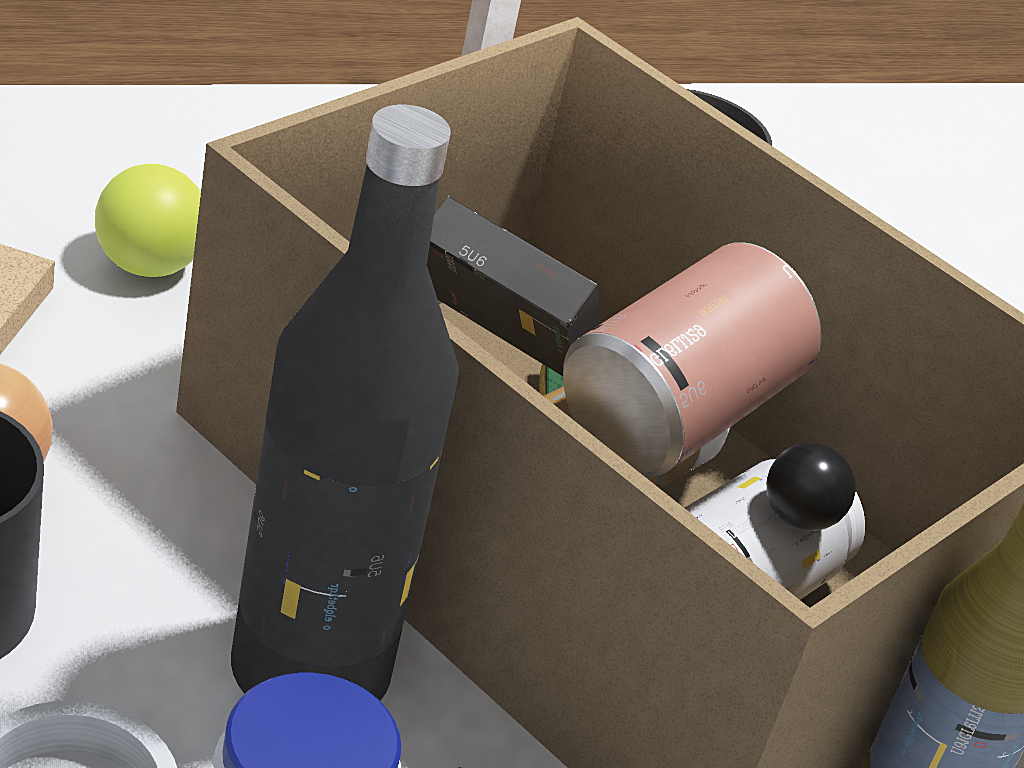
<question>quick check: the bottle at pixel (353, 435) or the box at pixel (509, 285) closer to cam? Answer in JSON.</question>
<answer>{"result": "bottle"}</answer>
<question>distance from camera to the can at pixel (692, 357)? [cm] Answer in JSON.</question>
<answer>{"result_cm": 93.0}</answer>
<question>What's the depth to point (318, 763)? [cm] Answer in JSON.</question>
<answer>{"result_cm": 79.9}</answer>
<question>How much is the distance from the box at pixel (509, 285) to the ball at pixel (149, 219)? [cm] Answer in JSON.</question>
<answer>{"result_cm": 24.6}</answer>
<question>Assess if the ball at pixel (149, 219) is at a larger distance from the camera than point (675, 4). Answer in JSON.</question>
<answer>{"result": false}</answer>
